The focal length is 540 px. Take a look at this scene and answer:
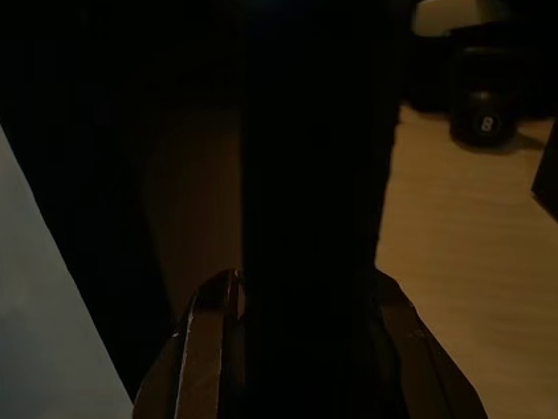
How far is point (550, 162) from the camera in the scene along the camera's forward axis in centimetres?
99.6

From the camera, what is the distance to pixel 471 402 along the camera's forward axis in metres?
0.075

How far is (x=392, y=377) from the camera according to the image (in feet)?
0.244

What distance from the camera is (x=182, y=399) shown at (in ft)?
0.237

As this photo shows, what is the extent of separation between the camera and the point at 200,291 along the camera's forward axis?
8.9 centimetres

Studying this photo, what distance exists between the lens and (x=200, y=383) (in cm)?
7.4

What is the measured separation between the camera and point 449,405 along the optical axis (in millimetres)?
73

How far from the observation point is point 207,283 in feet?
0.297

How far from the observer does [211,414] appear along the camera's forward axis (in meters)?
0.071

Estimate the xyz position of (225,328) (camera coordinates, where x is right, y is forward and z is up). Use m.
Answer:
(-0.008, 0.079, -0.017)
